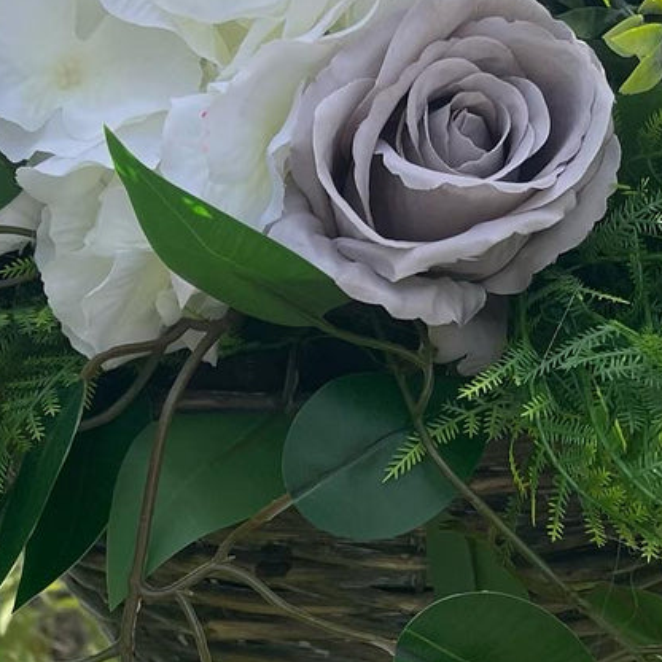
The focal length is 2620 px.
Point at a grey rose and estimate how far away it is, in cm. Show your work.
Position in the image: (451, 158)
Edge pixels: (362, 301), (543, 10)
Apparent span = √((543 − 362)² + (301 − 10)²) = 343 px
Actual span ≈ 9.4 cm
Distance from the camera = focal length × actual span ÷ apparent span = 2620 × 9.4 ÷ 343 = 71.8 cm
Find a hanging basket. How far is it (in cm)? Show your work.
Position in the image: (333, 610)
Edge pixels: (109, 627), (658, 568)
Apparent span = √((658 − 109)² + (627 − 568)²) = 552 px
Actual span ≈ 17.7 cm
Distance from the camera = focal length × actual span ÷ apparent span = 2620 × 17.7 ÷ 552 = 84.0 cm
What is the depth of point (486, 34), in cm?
72.1
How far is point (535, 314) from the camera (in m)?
0.746
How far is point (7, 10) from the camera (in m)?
0.739
